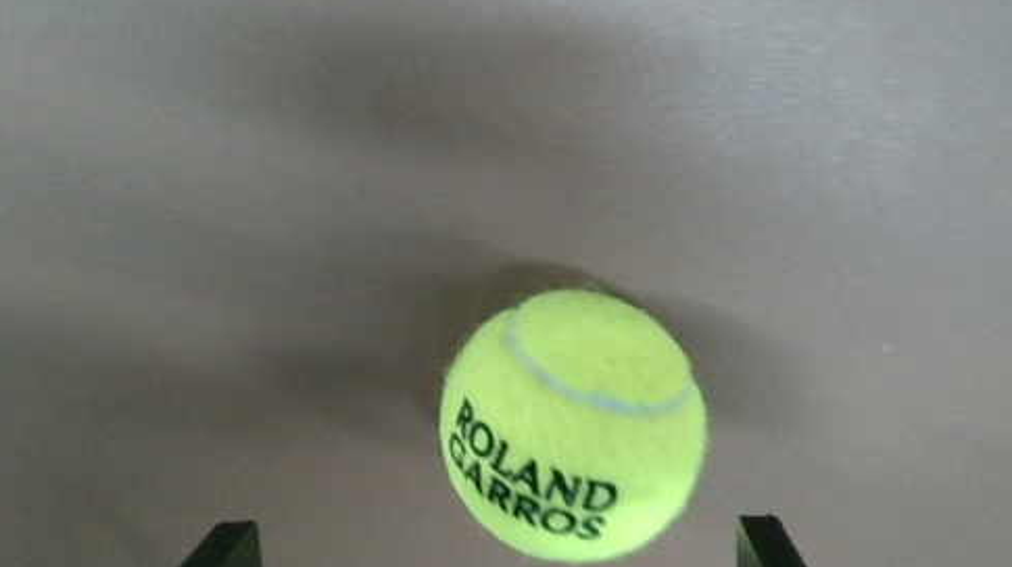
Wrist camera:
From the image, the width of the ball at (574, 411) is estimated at 6.5 centimeters.
